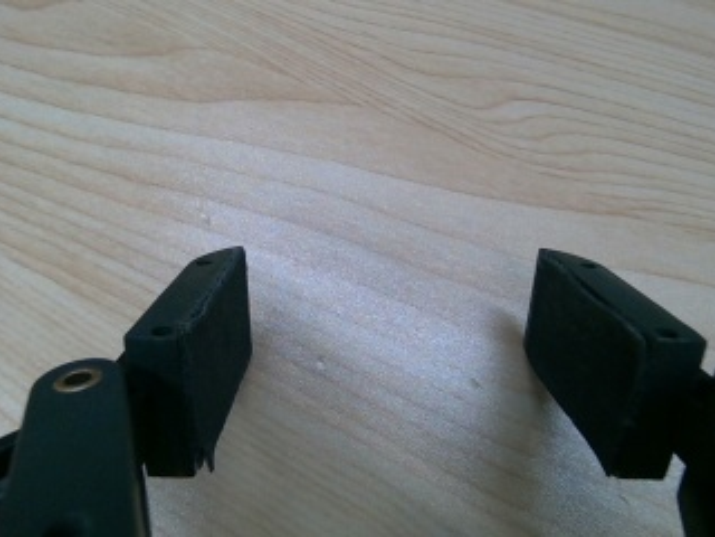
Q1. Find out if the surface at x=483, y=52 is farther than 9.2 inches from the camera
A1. No

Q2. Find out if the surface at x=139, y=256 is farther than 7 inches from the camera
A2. No

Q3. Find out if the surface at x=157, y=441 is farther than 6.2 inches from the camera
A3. No

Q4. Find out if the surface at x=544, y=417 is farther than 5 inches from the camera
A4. No

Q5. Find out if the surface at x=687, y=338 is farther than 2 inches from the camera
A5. Yes

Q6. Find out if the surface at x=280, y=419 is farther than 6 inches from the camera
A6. No

